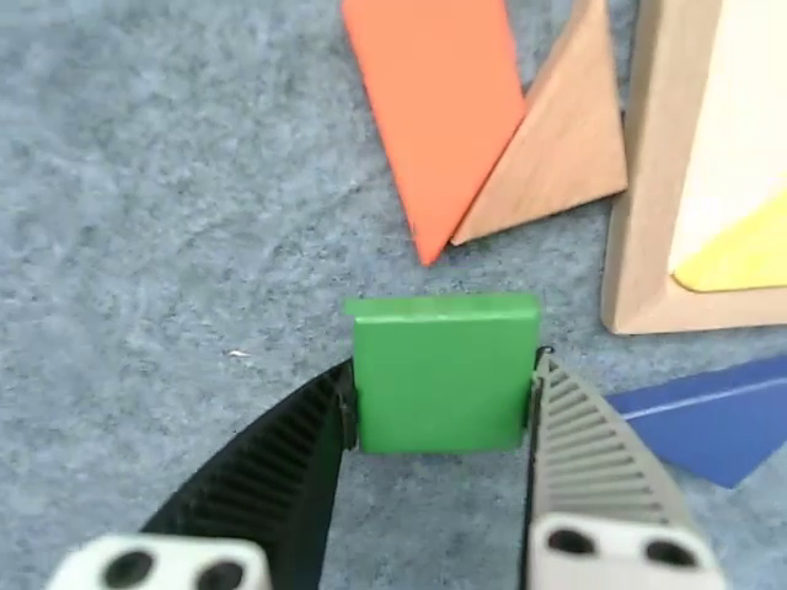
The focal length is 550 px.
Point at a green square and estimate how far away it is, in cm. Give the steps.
Position in the image: (445, 369)
Edge pixels: (354, 374), (532, 372)
Span in the image = sqrt((532 - 354)^2 + (374 - 372)^2) = 178 px
Real span: about 3.8 cm
Distance = focal length * real span / span in the image = 550 * 3.8 / 178 = 11.7 cm
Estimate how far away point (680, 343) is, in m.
0.132
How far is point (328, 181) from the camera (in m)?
0.111
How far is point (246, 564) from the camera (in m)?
0.071
